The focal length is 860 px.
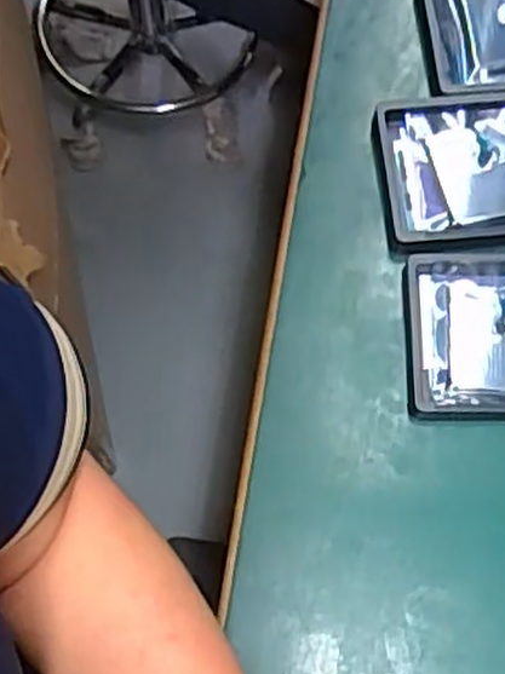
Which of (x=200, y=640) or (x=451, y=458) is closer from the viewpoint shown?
(x=200, y=640)

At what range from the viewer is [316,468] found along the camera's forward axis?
451mm

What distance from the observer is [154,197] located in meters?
1.34

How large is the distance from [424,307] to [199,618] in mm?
211

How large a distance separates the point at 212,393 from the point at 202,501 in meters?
0.17

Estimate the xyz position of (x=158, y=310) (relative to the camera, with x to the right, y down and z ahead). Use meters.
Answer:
(-0.130, -0.034, 1.234)

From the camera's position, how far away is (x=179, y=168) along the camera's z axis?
52.85 inches

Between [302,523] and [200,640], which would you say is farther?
[302,523]

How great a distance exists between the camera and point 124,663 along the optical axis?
0.37m

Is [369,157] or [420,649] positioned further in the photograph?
[369,157]

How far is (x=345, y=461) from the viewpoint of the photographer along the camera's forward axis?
1.484ft

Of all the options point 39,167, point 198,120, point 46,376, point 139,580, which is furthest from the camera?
point 198,120

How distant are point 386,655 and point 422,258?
0.22 metres

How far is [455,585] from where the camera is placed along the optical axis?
42.3cm

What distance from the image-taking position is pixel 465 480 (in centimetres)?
44.5

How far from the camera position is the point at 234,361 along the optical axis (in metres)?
1.20

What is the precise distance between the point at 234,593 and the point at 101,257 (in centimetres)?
89.9

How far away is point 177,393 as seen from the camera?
1152mm

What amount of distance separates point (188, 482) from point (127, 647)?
2.300ft

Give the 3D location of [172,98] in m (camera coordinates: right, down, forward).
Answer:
(-0.111, -0.334, 1.298)

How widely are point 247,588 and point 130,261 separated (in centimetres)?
88.2

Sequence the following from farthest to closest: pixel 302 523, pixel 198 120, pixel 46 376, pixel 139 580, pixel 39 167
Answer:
pixel 198 120 > pixel 39 167 > pixel 302 523 > pixel 139 580 > pixel 46 376

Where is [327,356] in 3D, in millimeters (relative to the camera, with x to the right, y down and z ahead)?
(41, 11, 475)
